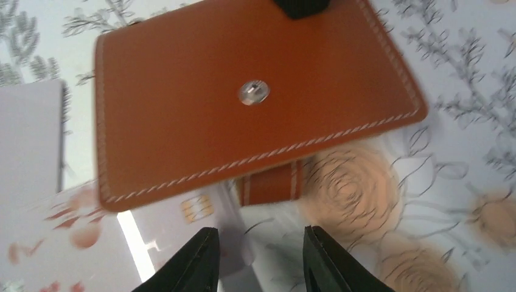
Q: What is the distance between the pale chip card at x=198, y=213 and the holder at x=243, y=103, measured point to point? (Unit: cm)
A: distance from the pale chip card to the holder is roughly 4.9 centimeters
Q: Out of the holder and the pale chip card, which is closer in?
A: Checking the holder against the pale chip card, the one with less depth is the holder.
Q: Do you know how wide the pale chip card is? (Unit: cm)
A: From the image, the width of the pale chip card is estimated at 1.2 centimeters.
